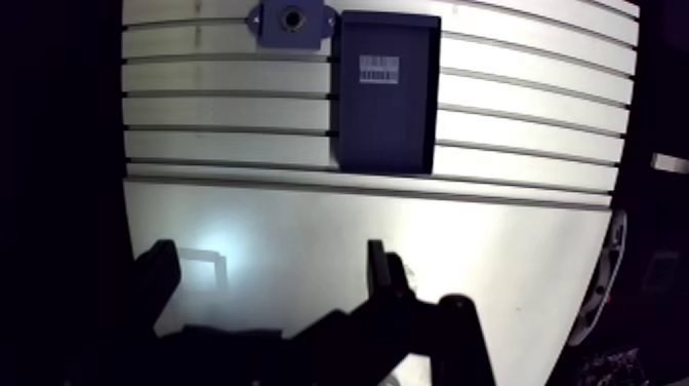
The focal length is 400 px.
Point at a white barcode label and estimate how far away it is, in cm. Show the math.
Pixel: (378, 67)
Endpoints: (360, 69), (398, 69)
Size in the image = 398 - 360 = 38 px
Actual size ≈ 5.0 cm
Distance = focal length · actual size / size in the image = 400 · 5.0 / 38 = 52.6 cm
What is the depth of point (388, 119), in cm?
51.2
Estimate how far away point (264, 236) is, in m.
0.566
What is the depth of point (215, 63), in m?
0.489
